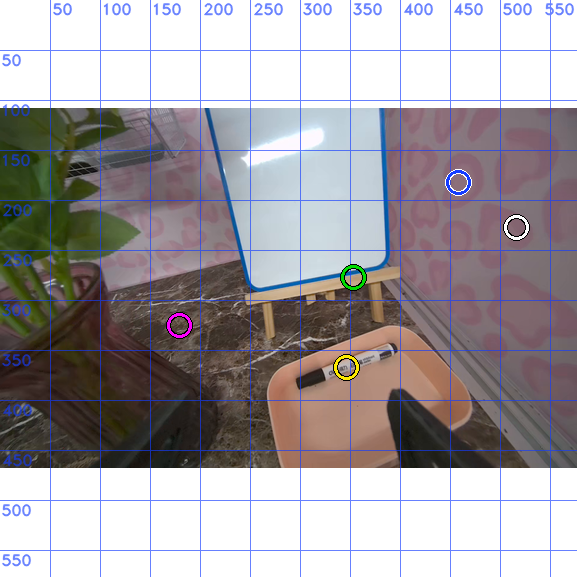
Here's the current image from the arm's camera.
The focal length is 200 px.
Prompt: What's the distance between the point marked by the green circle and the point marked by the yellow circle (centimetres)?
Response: 11

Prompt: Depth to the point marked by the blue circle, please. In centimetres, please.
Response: 31

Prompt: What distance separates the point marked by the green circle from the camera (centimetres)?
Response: 29

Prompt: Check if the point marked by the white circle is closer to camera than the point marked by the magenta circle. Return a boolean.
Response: True

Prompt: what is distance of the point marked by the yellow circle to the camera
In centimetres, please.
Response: 27

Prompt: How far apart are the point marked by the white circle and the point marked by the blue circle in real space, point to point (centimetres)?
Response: 10

